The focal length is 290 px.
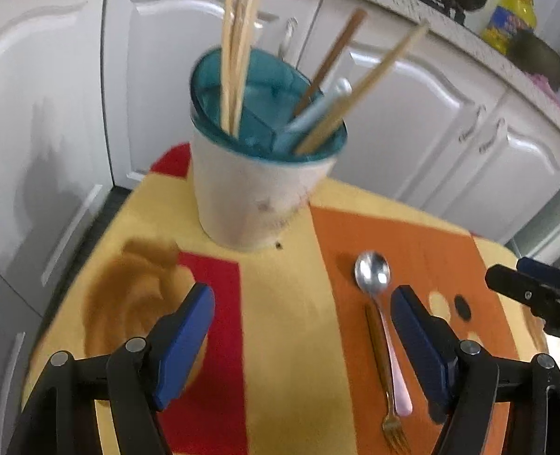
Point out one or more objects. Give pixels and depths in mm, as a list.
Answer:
- table (287, 380): 192 mm
- utensil holder (254, 175): 174 mm
- spoon (372, 273): 254 mm

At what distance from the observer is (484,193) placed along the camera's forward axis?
66.0 cm

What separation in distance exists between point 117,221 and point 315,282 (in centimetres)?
19.2

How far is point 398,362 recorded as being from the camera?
0.218 meters

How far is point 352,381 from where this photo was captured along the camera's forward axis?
7.95 inches

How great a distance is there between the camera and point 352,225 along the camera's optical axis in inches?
12.30

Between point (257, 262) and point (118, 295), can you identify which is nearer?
point (118, 295)

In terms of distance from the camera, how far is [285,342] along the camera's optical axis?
0.696ft

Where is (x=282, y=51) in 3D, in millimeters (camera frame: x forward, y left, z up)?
(460, 1, 323)

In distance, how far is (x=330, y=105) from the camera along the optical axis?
212 millimetres

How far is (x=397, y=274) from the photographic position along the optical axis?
0.285 metres

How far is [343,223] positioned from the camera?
0.311 meters

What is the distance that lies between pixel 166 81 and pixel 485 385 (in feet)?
2.214

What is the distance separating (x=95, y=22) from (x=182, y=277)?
1.917ft

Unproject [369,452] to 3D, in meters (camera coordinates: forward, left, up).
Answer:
(0.163, -0.064, -0.174)

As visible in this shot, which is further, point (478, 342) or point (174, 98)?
point (174, 98)

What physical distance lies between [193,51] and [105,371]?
0.585 metres

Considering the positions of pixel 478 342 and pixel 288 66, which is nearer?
pixel 288 66
